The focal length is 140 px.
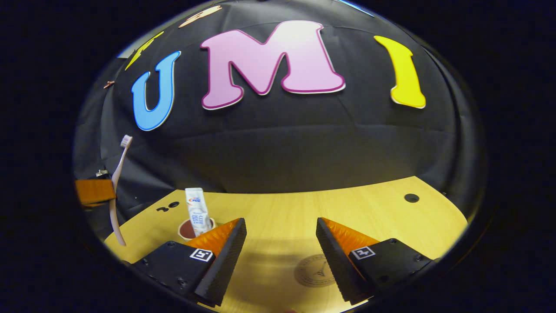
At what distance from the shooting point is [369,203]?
334mm

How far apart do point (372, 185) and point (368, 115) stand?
0.932ft

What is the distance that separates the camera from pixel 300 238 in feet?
0.869

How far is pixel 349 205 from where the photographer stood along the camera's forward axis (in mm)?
351

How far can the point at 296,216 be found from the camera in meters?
0.351

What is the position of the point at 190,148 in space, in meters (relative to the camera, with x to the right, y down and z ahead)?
(-0.286, -0.045, 0.389)

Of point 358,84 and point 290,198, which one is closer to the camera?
point 358,84

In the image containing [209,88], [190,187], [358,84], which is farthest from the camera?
[190,187]

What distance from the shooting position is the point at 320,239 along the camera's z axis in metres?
0.117

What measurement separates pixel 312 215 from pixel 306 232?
72mm

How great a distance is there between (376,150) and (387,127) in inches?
3.48

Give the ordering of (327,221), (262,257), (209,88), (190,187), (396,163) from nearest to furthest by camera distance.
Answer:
(327,221), (262,257), (209,88), (396,163), (190,187)

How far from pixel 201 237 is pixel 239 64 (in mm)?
382

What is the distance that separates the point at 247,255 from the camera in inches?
8.79

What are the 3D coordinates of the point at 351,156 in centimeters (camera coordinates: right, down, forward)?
(21.2, -1.3, 36.6)

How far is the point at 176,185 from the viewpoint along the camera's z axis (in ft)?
1.687

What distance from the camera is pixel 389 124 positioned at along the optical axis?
295 millimetres

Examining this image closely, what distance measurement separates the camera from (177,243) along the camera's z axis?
0.213 feet

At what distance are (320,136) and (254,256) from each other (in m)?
0.357

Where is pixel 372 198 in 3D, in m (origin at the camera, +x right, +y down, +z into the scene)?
(0.297, 0.134, 0.352)

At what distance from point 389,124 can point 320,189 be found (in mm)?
333

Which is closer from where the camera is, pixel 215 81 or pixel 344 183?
pixel 215 81

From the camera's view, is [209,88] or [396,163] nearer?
[209,88]
